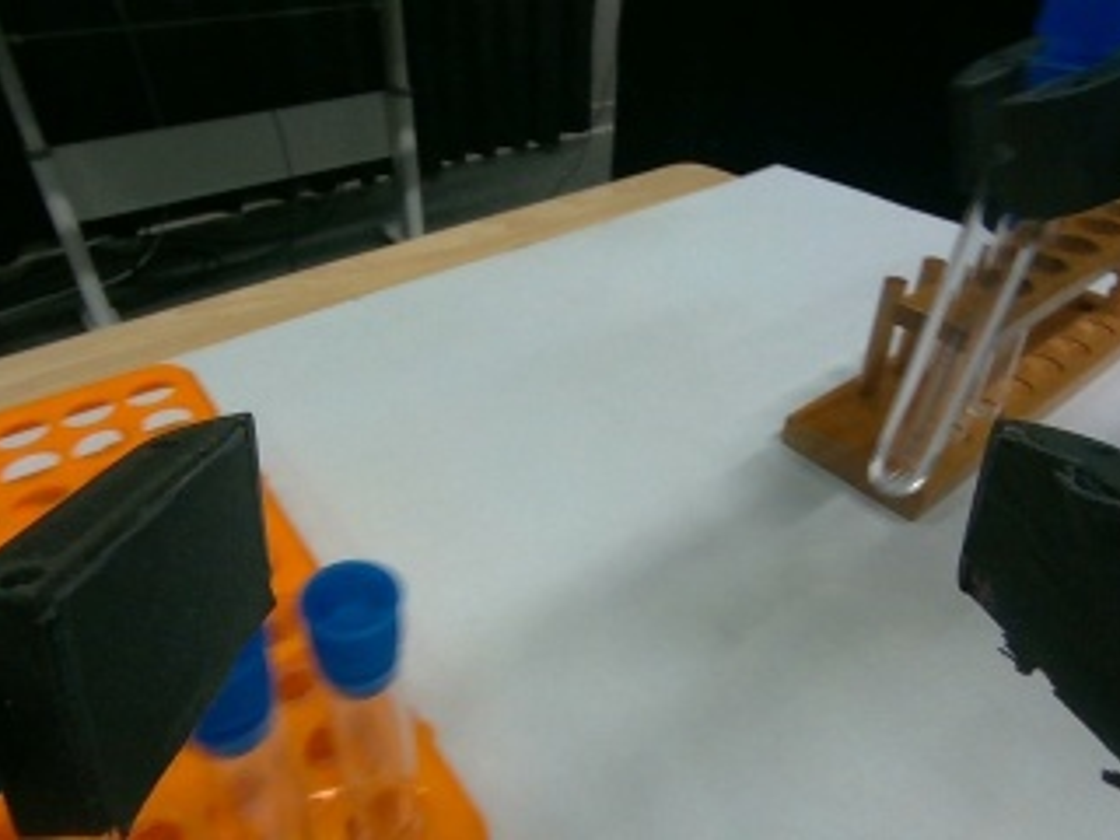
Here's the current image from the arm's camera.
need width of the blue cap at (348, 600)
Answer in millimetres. Close to 13 millimetres.
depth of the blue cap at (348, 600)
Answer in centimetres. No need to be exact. Roughly 12 centimetres.
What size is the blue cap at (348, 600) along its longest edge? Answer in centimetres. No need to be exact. That's around 2 centimetres.
